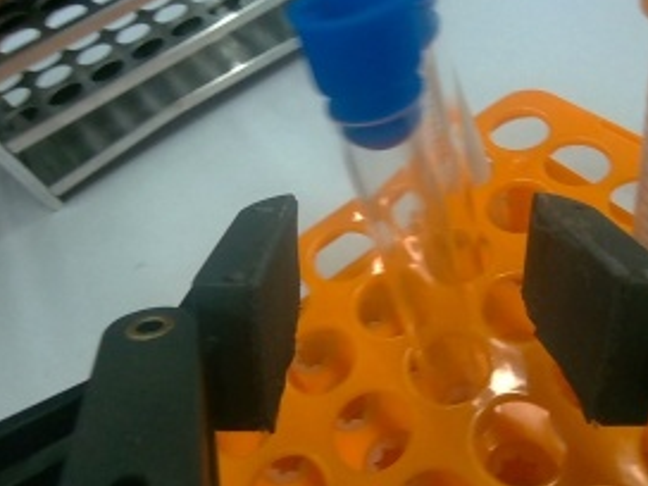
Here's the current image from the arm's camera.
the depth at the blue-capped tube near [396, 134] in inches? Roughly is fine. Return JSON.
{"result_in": 3}
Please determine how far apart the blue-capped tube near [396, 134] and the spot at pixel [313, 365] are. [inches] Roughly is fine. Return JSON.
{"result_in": 3}
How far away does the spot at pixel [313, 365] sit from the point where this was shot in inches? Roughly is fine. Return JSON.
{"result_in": 5}
